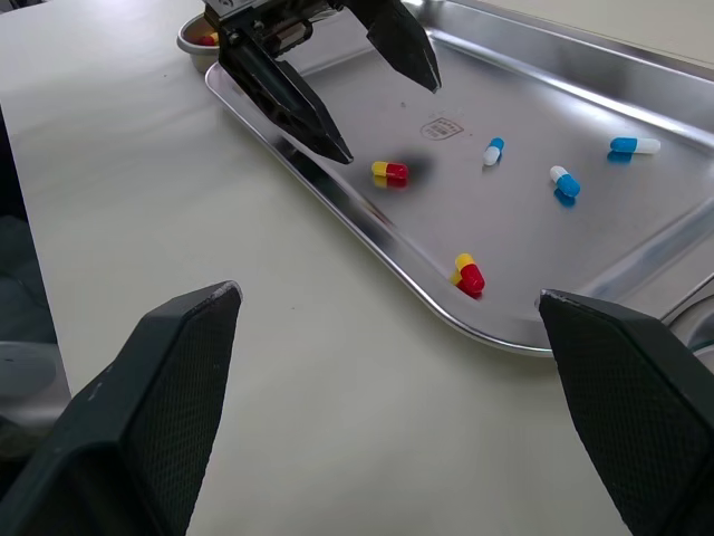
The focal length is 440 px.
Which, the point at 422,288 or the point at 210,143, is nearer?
the point at 422,288

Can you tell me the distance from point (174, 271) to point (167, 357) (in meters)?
0.152

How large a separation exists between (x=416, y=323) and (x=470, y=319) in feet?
0.113

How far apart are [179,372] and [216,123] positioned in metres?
0.261

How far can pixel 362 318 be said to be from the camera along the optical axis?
175 mm

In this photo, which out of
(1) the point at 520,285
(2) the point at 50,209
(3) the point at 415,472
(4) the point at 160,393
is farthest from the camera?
(2) the point at 50,209

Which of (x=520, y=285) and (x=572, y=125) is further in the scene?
(x=572, y=125)

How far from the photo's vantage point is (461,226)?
0.664 feet

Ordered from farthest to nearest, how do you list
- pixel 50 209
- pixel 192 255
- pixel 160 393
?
pixel 50 209
pixel 192 255
pixel 160 393

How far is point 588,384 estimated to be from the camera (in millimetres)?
82

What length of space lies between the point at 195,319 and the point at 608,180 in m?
0.214

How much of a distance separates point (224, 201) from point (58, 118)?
19.2 cm

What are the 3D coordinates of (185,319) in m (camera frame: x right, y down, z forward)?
(-0.029, 0.008, 0.072)

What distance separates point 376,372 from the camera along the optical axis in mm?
159

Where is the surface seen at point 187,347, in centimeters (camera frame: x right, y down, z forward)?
(-2.7, 1.2, 7.0)

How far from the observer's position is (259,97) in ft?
0.723

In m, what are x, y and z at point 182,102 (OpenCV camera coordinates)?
(-0.130, -0.125, 0.318)

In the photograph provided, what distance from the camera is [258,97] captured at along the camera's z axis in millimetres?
221

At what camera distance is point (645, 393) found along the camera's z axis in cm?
6.6

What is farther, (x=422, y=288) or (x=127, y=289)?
(x=127, y=289)

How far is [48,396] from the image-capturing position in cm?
33.1

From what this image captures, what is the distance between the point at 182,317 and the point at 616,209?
0.660 feet

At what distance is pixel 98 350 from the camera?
0.587ft
